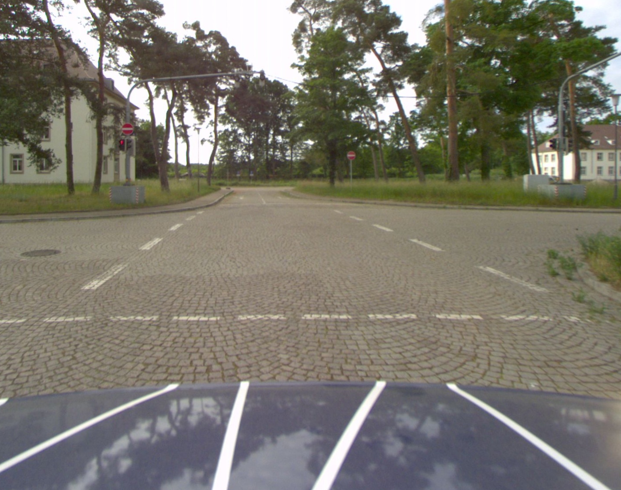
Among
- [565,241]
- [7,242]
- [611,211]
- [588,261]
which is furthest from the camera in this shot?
[611,211]

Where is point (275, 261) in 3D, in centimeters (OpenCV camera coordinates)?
(-74, 31, 804)

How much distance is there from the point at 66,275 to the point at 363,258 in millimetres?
5633

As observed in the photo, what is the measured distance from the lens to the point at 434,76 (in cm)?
2548

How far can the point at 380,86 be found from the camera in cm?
3431

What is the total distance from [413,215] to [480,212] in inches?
198

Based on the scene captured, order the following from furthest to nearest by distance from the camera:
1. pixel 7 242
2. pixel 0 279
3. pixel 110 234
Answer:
pixel 110 234 > pixel 7 242 > pixel 0 279

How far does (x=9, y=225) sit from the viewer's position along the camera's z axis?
12848mm

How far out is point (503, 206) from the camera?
75.0 ft

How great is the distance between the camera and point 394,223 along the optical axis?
607 inches

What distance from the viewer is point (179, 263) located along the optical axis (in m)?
7.60

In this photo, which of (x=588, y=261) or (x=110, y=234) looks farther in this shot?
(x=110, y=234)

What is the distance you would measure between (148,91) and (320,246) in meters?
20.5

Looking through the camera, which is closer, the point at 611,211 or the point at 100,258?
the point at 100,258

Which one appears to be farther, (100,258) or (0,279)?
(100,258)

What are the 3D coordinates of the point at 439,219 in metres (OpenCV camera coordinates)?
(4.87, -1.09, 16.80)

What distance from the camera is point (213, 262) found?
7817mm

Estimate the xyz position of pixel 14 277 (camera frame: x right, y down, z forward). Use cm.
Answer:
(-502, 60, 627)

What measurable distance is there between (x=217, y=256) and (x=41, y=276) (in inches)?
131

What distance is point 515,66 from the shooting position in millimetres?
31922

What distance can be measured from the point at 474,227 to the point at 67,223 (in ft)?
47.4

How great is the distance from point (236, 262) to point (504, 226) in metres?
10.5

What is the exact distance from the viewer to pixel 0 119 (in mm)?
12540
